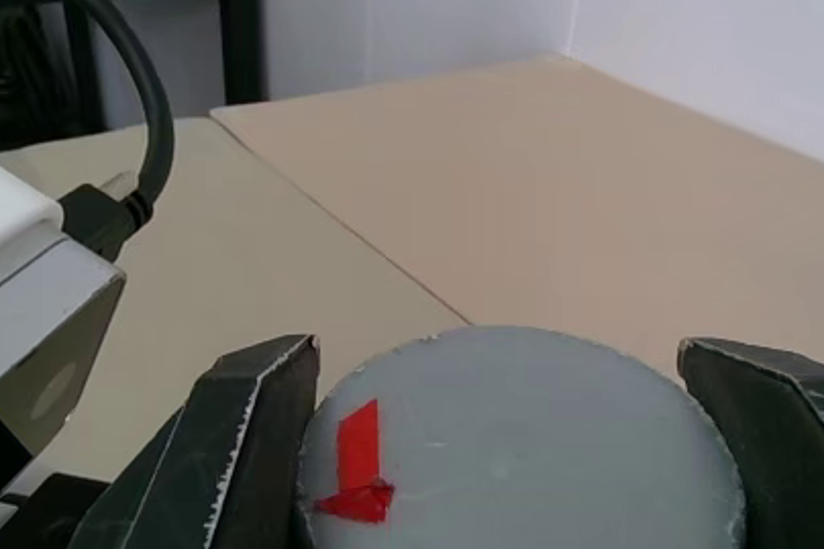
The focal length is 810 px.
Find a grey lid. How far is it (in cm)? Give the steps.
Pixel: (557, 543)
Edge pixels: (308, 534), (741, 503)
Span in pixels = √((741 - 308)² + (534 - 503)²) = 434 px
Actual span ≈ 4.2 cm
Depth = focal length × actual span / span in pixels = 810 × 4.2 / 434 = 7.8 cm
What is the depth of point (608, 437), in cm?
8.4
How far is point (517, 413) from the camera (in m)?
0.09
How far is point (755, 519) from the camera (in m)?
0.08
